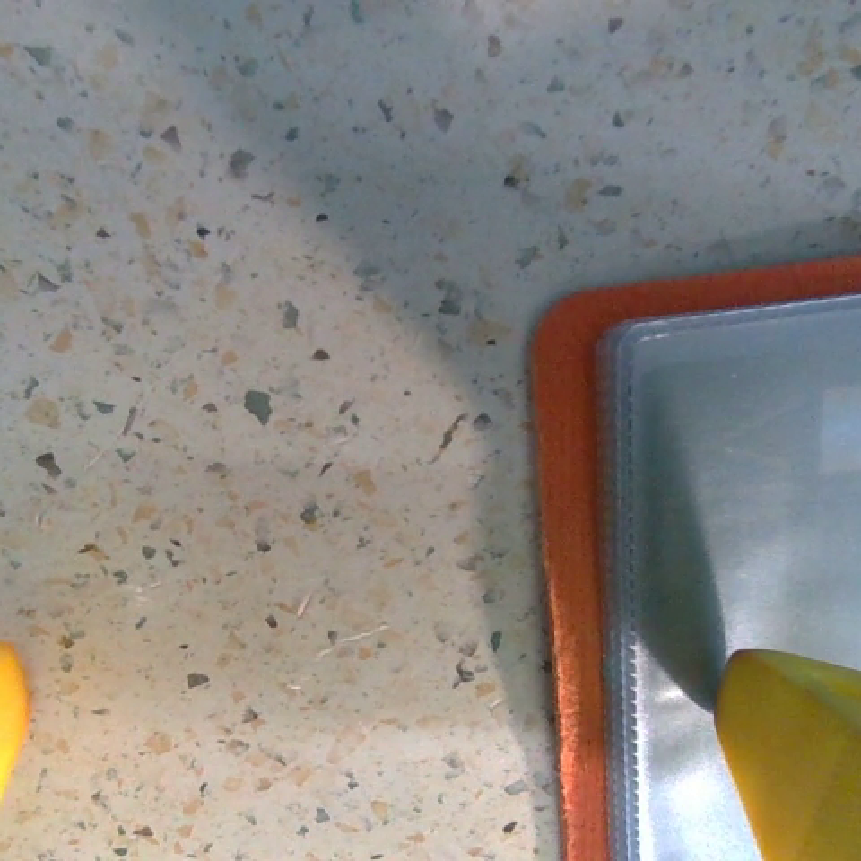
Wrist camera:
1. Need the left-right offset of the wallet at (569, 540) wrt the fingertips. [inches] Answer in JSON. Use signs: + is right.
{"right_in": 1.1}
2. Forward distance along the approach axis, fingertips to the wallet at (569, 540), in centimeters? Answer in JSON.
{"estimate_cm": 1.0}
